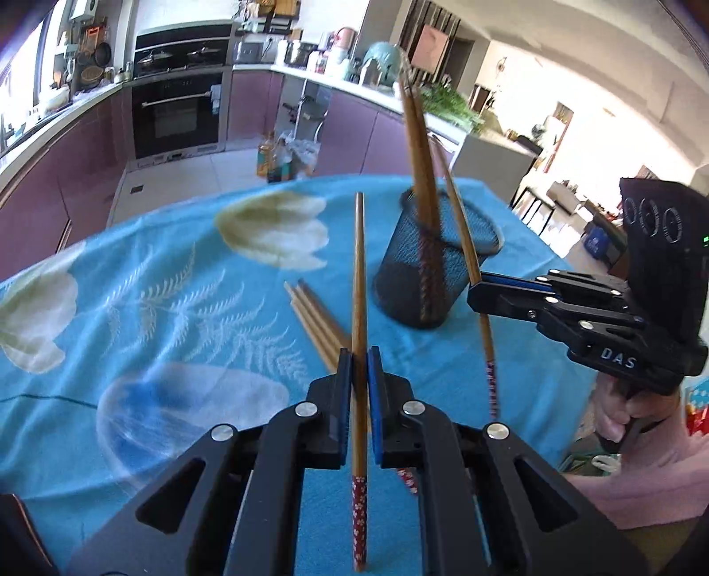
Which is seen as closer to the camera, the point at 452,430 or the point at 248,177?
the point at 452,430

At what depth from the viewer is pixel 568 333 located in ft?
0.316

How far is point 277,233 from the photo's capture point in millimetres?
276

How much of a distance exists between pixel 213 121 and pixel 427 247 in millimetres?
2305

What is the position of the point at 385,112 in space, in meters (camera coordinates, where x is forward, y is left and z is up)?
(0.882, -0.106, 0.657)

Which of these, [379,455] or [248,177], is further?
[248,177]

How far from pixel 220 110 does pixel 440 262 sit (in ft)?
7.536

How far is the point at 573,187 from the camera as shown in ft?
11.604

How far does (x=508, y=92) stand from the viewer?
3.309 m

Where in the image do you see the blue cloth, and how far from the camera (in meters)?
[177,275], 0.202 meters

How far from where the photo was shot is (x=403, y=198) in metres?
0.197

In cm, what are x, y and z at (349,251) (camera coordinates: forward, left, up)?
(28.5, 0.8, 3.7)

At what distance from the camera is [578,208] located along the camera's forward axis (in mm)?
3400

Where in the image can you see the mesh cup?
(432,275)

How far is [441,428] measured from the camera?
0.067m

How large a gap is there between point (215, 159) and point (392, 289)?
2.217 m

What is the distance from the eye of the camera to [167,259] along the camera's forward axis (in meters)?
0.203

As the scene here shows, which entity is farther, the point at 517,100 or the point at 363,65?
the point at 517,100

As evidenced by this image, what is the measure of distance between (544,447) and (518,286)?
0.558ft
